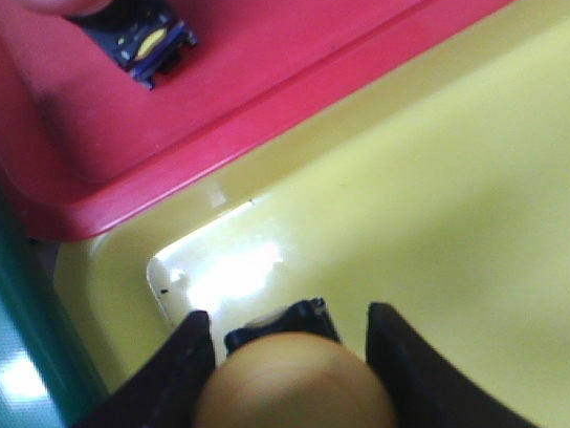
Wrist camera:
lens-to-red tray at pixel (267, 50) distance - 22.0 cm
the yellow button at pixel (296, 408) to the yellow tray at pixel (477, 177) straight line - 15.2 cm
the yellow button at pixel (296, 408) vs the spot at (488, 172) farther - the spot at (488, 172)
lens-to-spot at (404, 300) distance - 21.0 cm
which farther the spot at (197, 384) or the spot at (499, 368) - the spot at (499, 368)
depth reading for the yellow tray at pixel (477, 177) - 21.1 cm
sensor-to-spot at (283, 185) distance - 21.5 cm
